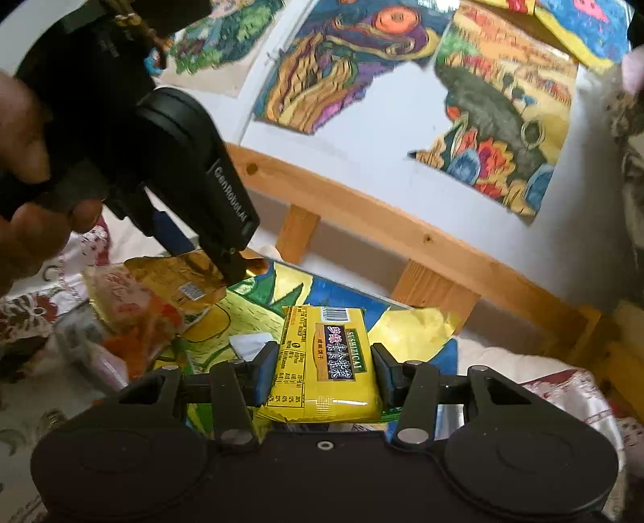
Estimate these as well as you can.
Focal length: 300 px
Q1. Check which of the surface at (279, 204) and the surface at (105, 253) is farther from the camera.
A1. The surface at (279, 204)

Q2. what depth is the surface at (364, 229) at
A2. Approximately 16.1 inches

Q3. How far does the surface at (142, 307) lie from the point of view of this shot?
A3. Approximately 9.2 inches

Q4. depth from camera for the surface at (373, 337)
A4. Approximately 13.5 inches

Q5. Please report the distance between the lens and the surface at (91, 233).
A5. Approximately 11.7 inches

Q6. Estimate how far from the lens the surface at (489, 316) is.
A6. Approximately 15.8 inches

